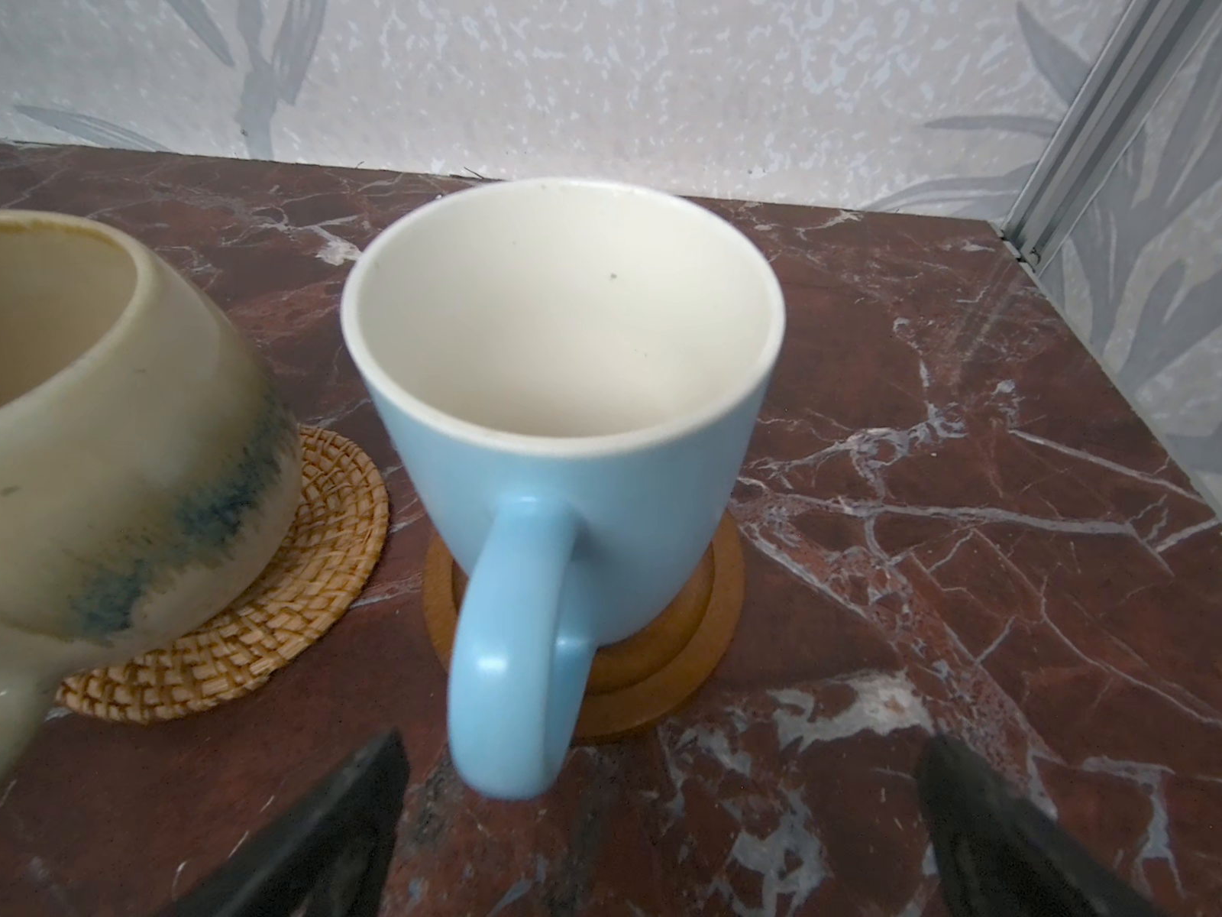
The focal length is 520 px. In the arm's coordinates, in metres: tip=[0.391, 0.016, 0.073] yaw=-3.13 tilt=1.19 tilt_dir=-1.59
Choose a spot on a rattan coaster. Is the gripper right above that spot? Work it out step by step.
Rattan coaster: pixel (305, 587)
Spot straight below the gripper: (633, 825)
Gap right in the picture ≈ -0.110 m
Gap up in the picture ≈ 0.061 m
Picture right, in the arm's axes = (cos(yaw), sin(yaw)) = (cos(-3.13), sin(-3.13)) = (-1.000, -0.012)
Picture up, in the arm's axes = (-sin(yaw), cos(yaw)) = (0.012, -1.000)
Move = gap right × picture right + gap up × picture up = -0.110 × (-1.000, -0.012) + 0.061 × (0.012, -1.000) = (0.111, -0.060) m
Target = tip + move = (0.391, 0.016) + (0.111, -0.060) = (0.502, -0.044) m
Distance to move = √(0.111² + (-0.060)²) = 0.126 m
Lined up (within 0.02 m)? 0.126 ≥ 0.02, so no
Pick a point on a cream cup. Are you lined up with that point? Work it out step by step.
Cream cup: pixel (98, 444)
Spot straight below the gripper: (633, 825)
Gap right in the picture ≈ -0.112 m
Gap up in the picture ≈ 0.048 m
Picture right, in the arm's axes = (cos(yaw), sin(yaw)) = (cos(-3.13), sin(-3.13)) = (-1.000, -0.012)
Picture up, in the arm's axes = (-sin(yaw), cos(yaw)) = (0.012, -1.000)
Move = gap right × picture right + gap up × picture up = -0.112 × (-1.000, -0.012) + 0.048 × (0.012, -1.000) = (0.113, -0.047) m
Target = tip + move = (0.391, 0.016) + (0.113, -0.047) = (0.504, -0.031) m
Distance to move = √(0.113² + (-0.047)²) = 0.122 m
Lined up (within 0.02 m)? 0.122 ≥ 0.02, so no
